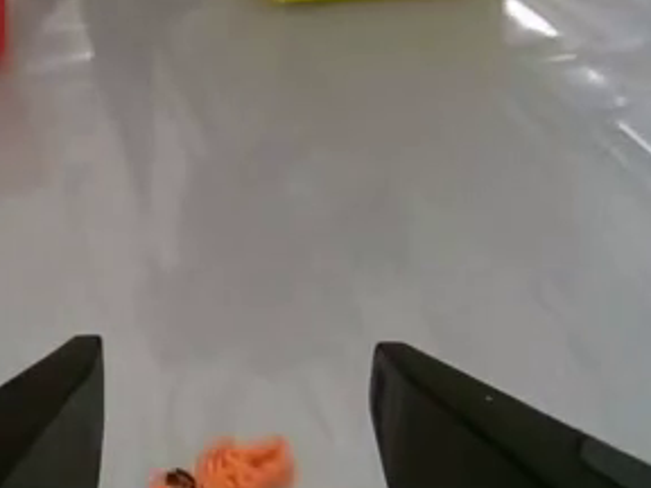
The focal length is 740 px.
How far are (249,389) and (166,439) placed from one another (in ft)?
0.094

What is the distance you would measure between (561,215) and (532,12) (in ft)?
0.509

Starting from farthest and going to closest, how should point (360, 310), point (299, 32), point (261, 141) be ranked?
point (299, 32), point (261, 141), point (360, 310)

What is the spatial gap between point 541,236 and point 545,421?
20.2 centimetres

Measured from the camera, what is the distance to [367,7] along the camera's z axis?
368 mm

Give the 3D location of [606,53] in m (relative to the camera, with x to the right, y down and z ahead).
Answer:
(0.131, -0.092, 0.383)

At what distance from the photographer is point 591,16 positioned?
1.336 ft

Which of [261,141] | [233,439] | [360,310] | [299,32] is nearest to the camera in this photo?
[233,439]

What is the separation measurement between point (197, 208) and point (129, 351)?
6.3cm

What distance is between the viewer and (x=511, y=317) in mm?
247

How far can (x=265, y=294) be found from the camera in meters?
0.232

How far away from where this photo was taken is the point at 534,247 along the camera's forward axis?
0.272 meters

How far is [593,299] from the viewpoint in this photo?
0.261m

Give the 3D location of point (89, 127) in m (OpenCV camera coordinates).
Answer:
(-0.092, -0.046, 0.273)

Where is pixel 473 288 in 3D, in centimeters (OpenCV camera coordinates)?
(4.6, 1.4, 25.2)

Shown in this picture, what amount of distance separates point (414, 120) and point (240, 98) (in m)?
0.071

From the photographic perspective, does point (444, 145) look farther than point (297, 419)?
Yes

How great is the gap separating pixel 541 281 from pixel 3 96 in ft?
0.702

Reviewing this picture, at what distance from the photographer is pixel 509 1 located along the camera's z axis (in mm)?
402

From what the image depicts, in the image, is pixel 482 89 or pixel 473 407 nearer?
pixel 473 407

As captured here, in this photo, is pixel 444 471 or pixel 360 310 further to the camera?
pixel 360 310

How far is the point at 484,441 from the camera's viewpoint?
7.6cm

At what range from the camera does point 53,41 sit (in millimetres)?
310
